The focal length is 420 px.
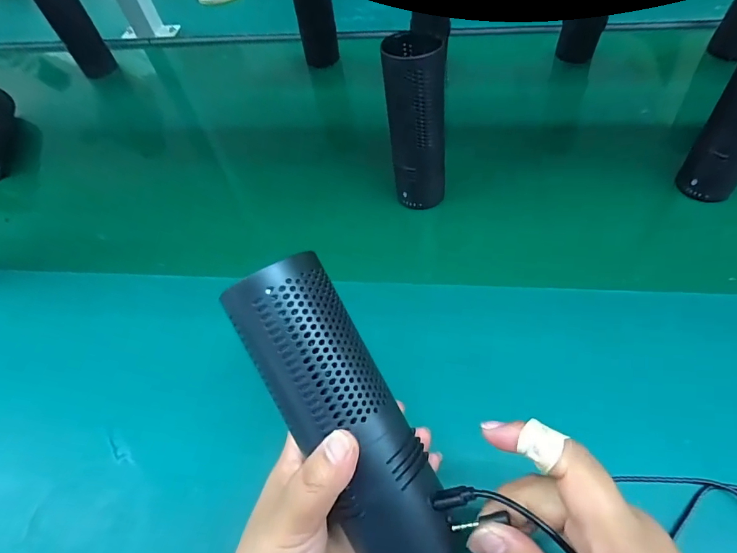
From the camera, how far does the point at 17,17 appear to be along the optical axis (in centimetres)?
108.9

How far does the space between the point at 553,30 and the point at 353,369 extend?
624mm

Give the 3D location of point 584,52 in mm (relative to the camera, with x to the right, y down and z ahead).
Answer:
(319, -328, 598)

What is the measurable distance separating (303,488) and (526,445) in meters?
0.10

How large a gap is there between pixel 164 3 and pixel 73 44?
0.20 m

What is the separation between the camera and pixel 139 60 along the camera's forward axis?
77.0 centimetres

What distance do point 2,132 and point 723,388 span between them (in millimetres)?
901

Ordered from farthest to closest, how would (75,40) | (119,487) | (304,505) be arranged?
(75,40)
(119,487)
(304,505)

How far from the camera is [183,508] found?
1.016 ft

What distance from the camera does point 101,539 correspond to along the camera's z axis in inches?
11.99

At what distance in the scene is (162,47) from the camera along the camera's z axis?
767 millimetres

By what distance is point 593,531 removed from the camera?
0.522 ft

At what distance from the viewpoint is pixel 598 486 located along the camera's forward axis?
16.3cm

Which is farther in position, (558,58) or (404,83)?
(558,58)

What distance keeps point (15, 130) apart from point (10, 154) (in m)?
0.05

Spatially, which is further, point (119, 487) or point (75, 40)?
point (75, 40)

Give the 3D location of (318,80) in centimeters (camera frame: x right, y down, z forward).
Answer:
(-8.0, -31.7, 69.1)

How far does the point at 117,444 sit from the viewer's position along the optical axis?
1.149 ft

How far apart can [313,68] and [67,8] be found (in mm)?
363

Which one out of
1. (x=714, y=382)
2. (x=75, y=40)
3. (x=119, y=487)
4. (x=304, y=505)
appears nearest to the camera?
(x=304, y=505)

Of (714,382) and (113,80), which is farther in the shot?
(113,80)

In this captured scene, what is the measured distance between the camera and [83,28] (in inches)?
26.97

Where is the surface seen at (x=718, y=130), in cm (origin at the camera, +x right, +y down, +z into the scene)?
(33.5, -13.9, 38.0)
